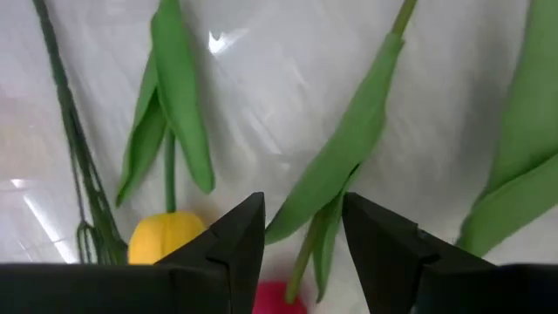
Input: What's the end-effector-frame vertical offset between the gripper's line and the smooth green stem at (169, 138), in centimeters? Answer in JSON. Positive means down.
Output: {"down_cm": -1.9}
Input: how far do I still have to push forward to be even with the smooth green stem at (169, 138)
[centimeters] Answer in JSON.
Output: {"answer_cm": 3.3}
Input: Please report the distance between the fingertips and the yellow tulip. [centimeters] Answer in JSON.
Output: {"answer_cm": 6.1}
